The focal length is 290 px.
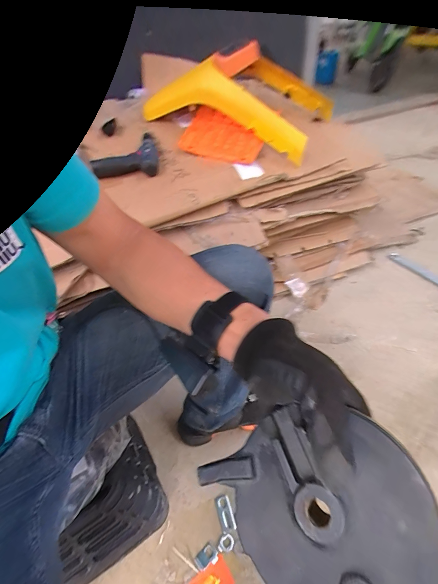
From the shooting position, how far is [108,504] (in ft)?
1.47

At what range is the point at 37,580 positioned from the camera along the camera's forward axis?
0.28 m

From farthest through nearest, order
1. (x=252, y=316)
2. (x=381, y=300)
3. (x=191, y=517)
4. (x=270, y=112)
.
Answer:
(x=381, y=300) → (x=270, y=112) → (x=191, y=517) → (x=252, y=316)

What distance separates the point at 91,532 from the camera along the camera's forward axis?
1.447ft

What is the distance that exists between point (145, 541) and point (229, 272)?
0.55 metres

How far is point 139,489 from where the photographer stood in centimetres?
49.4

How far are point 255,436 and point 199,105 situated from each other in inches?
43.19

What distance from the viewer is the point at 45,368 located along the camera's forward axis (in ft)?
1.16

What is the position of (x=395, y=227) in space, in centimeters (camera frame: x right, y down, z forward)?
(71.5, -26.1, 115.9)

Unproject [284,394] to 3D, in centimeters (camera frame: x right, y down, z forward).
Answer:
(4.9, 7.7, 21.5)

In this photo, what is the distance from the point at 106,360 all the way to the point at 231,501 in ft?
1.36

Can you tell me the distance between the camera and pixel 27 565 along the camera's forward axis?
0.29 meters

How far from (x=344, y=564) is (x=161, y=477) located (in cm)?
55.0

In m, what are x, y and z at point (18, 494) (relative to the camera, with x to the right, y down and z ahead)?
(-0.220, 0.222, 0.314)

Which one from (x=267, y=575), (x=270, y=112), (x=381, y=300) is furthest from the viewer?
(x=381, y=300)

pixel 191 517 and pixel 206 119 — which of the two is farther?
pixel 206 119

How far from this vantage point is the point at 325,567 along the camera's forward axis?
0.18m

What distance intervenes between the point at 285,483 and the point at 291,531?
0.089 ft

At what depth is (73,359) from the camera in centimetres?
38.4

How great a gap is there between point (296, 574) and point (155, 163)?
89.0cm

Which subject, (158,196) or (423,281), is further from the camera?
(423,281)

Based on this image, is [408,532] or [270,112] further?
[270,112]

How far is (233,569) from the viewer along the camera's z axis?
1.678ft
